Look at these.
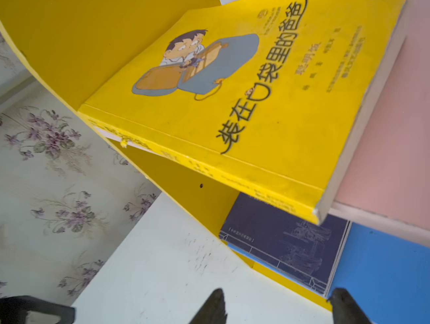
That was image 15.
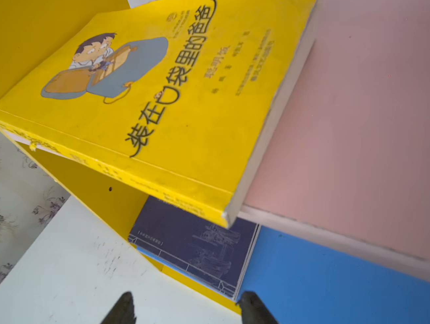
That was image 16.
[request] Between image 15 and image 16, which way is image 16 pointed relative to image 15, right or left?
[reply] right
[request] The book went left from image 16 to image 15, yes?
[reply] no
